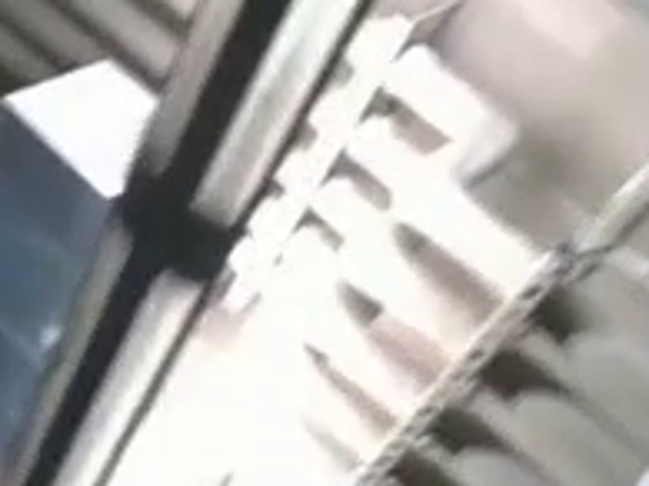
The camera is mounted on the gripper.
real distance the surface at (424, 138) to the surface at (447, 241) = 15 cm.
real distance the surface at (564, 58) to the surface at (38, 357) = 106 cm.
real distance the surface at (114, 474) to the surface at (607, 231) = 94 cm.
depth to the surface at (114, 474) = 191 cm.
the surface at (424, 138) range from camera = 159 cm.
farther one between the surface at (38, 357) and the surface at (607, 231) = The surface at (38, 357).
